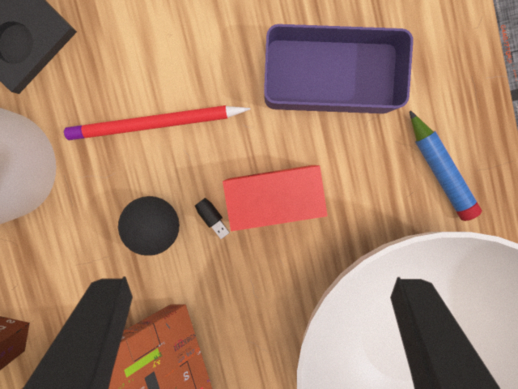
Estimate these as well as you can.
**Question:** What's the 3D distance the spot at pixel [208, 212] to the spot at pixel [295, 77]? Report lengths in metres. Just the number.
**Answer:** 0.119

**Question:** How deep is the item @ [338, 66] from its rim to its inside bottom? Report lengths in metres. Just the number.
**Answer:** 0.032

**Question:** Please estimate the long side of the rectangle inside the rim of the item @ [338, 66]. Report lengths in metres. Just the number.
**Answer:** 0.094

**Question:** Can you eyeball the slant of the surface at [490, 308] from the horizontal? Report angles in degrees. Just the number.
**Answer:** 41

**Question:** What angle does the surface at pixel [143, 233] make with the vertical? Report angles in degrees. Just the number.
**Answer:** 82

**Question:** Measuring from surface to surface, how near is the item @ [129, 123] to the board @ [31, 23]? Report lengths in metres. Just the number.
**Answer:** 0.044

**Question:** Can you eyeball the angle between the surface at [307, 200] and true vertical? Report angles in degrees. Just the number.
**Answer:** 90

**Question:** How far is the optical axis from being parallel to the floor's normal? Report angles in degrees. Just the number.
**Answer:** 5

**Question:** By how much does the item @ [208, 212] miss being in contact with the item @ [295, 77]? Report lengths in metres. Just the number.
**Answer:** 0.083

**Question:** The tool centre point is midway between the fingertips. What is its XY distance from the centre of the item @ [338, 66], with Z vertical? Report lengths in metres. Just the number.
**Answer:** 0.103

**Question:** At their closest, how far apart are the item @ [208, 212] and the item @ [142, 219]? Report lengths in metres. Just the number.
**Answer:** 0.015

